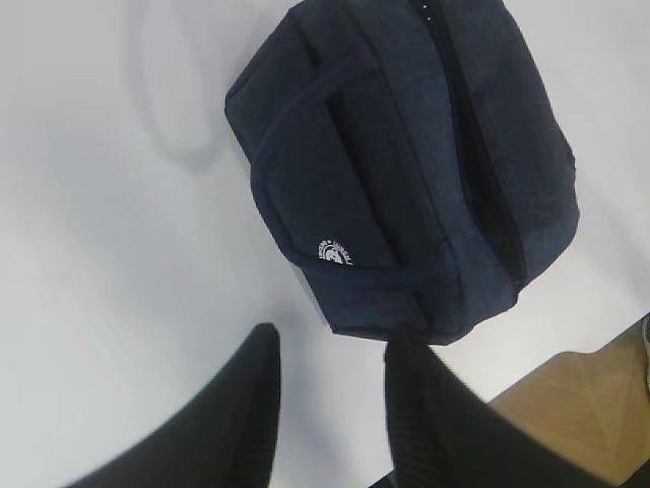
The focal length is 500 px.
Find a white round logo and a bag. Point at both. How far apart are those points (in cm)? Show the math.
White round logo: pixel (330, 251), depth ~ 36.1 cm
Bag: pixel (402, 141), depth ~ 27.1 cm
Gap in the image plane ~ 7.5 cm
Depth gap = 36.1 - 27.1 = 9.0 cm
Straight-line distance = sqrt(gap in the image plane**2 + depth gap**2) = sqrt(7.5**2 + 9.0**2) = 11.7 cm
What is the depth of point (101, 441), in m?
0.363
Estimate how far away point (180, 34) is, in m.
0.405
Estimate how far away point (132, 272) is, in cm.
37.9
